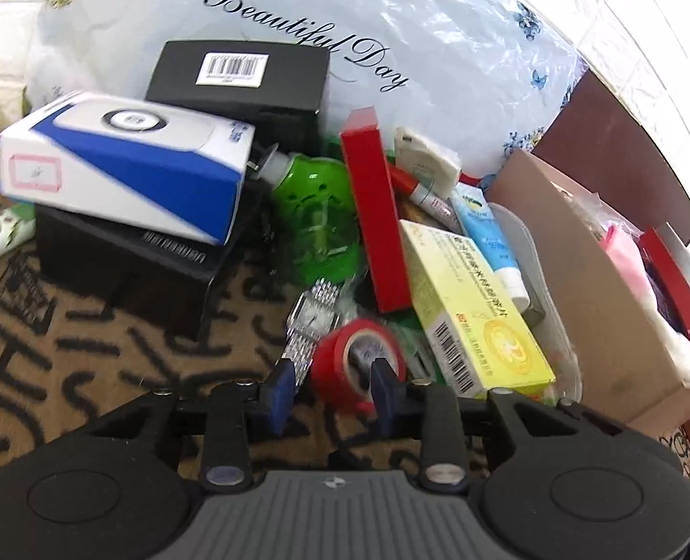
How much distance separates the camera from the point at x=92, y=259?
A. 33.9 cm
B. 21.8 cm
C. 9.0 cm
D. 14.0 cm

D.

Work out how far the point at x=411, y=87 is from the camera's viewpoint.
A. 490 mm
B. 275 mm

B.

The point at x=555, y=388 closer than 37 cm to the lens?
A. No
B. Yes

B.

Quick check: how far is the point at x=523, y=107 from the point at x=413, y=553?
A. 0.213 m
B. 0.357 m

B.

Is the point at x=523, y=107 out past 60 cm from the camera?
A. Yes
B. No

B.

